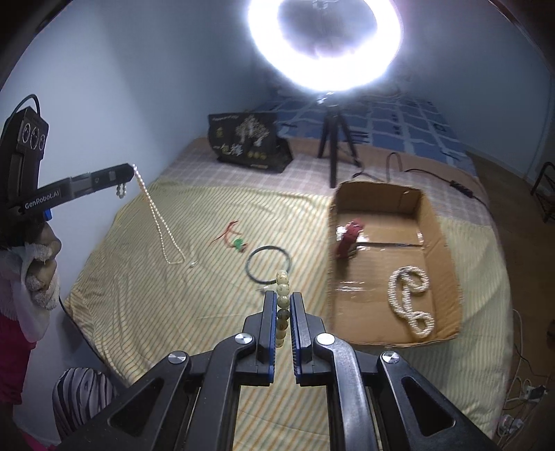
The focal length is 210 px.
If you measured from the camera, how much farther would the spot at pixel (378, 109) be than the spot at pixel (261, 323)?
(A) 35.2 cm
(B) 71.6 cm
(C) 8.5 cm
(D) 17.3 cm
Answer:
B
how much deeper in the frame is the spot at pixel (152, 314) than the spot at pixel (402, 374)
(A) 25.9 cm
(B) 17.0 cm
(C) 60.6 cm
(D) 39.6 cm
Answer:
A
I'm checking: the spot at pixel (299, 188) further than 21 cm from the camera?
(A) No
(B) Yes
Answer:
B
